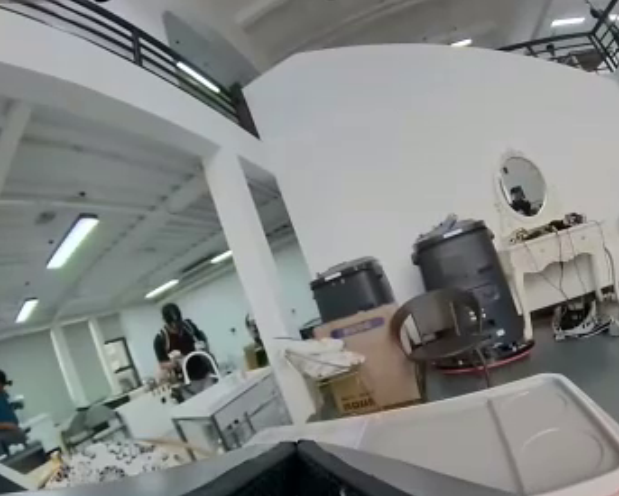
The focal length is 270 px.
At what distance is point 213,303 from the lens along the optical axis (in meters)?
5.50

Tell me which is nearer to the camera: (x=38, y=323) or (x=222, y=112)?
(x=222, y=112)

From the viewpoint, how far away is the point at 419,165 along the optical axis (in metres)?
2.54

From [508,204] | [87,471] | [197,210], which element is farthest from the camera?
[197,210]

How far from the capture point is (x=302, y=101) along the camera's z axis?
2961 mm

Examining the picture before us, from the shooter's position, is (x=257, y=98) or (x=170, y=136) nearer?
(x=170, y=136)

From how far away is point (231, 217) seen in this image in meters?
2.10

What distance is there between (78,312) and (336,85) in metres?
5.66

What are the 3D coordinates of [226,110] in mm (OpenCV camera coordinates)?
(-926, -1619, 3055)

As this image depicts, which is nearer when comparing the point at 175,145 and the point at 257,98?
the point at 175,145

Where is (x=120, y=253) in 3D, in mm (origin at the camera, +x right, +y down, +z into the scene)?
(-2653, -30, 3393)

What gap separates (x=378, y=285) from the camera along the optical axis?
197.3cm

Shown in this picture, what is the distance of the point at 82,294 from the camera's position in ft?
12.78

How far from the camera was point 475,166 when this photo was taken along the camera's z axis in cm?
237.4

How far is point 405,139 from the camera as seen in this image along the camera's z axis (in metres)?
2.59

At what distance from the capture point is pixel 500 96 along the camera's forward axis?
2315 mm

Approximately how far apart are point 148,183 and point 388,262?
250.5 centimetres

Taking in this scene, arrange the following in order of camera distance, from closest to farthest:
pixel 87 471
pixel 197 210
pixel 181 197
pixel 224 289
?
1. pixel 87 471
2. pixel 181 197
3. pixel 197 210
4. pixel 224 289

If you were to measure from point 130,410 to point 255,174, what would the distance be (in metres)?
3.46

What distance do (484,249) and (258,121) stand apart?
2.68 metres

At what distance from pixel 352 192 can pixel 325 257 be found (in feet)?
2.28

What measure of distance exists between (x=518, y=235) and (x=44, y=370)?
7163 millimetres

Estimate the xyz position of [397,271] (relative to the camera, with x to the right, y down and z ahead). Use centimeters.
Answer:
(84.2, 20.5, 255.6)
